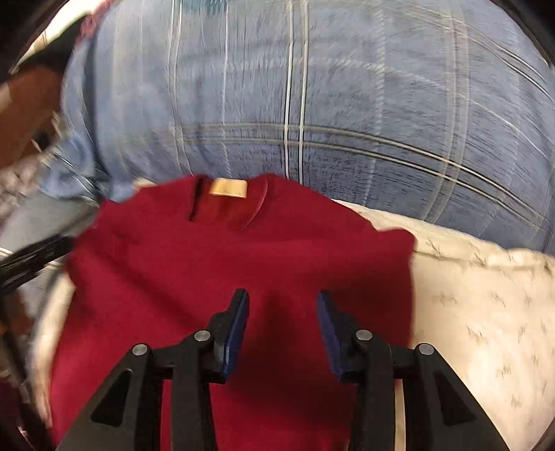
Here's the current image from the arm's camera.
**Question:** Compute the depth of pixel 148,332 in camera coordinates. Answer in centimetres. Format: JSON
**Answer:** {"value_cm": 14}

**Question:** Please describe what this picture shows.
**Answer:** A dark red garment lies spread over patterned bedding, with bunched plaid fabric behind it and two black gripper fingers in the foreground.

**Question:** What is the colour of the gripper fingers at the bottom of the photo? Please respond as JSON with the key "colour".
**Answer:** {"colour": "black"}

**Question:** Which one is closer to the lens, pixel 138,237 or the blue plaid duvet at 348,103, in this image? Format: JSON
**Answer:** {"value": "blue plaid duvet at 348,103"}

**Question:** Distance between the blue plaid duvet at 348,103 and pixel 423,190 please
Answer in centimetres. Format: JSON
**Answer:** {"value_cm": 11}

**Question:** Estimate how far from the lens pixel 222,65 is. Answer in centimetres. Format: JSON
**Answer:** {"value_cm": 17}

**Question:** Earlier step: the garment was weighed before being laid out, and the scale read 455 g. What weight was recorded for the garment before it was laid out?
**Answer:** The recorded weight was 455 g.

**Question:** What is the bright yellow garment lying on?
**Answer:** The garment is dark red, on patterned fabric.

